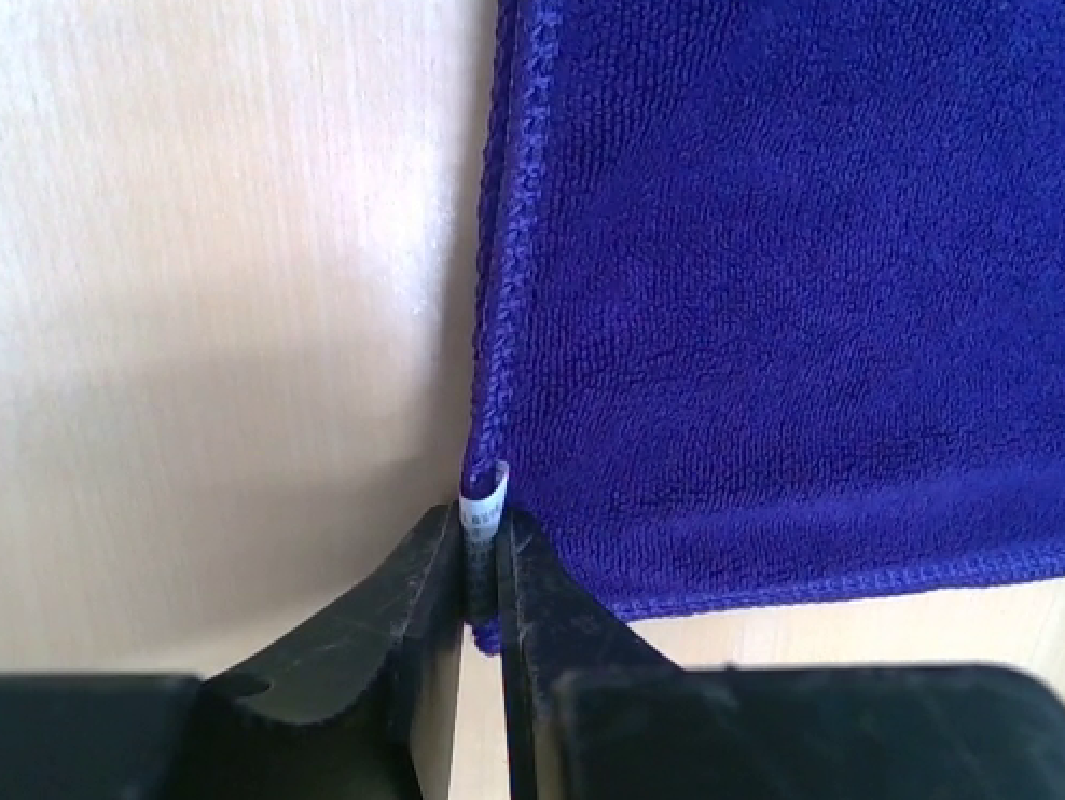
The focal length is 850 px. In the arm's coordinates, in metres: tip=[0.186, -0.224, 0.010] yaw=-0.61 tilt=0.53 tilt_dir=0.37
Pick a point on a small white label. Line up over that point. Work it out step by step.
Small white label: pixel (483, 516)
Going straight down, the gripper lands at: (479, 524)
Error right in the picture ~ -0.002 m
Error up in the picture ~ 0.007 m
Picture right, in the arm's axes = (cos(yaw), sin(yaw)) = (cos(-0.61), sin(-0.61)) = (0.820, -0.573)
Picture up, in the arm's axes = (-sin(yaw), cos(yaw)) = (0.573, 0.820)
Move = error right * picture right + error up * picture up = -0.002 * (0.820, -0.573) + 0.007 * (0.573, 0.820) = (0.002, 0.007) m
Goal = tip + move = (0.186, -0.224) + (0.002, 0.007) = (0.188, -0.217) m
Distance to move = sqrt(0.002**2 + 0.007**2) = 0.007 m
Lined up to begin with (within 0.02 m)? 0.007 < 0.02, so yes
